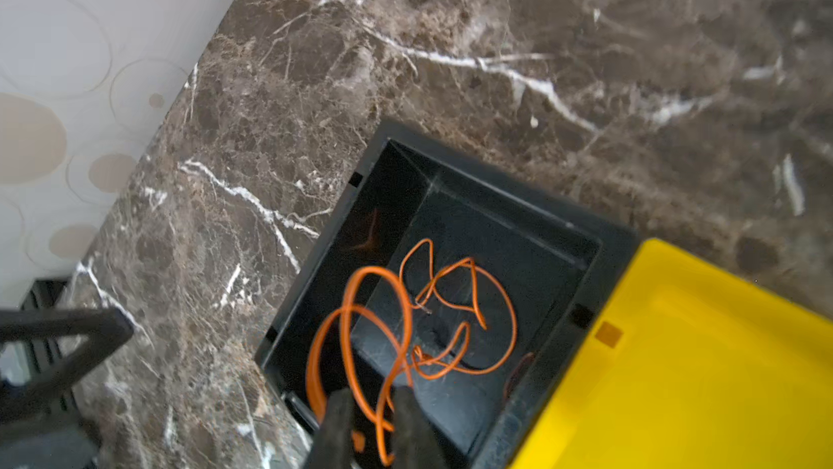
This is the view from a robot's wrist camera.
If I flick the yellow bin @ (701, 412) sideways toward whichever left-or-right border of the image is closest, does it go right or left?
right
If you stood opposite the camera facing the lens, which side is the yellow bin @ (701, 412) on, left or right?
left
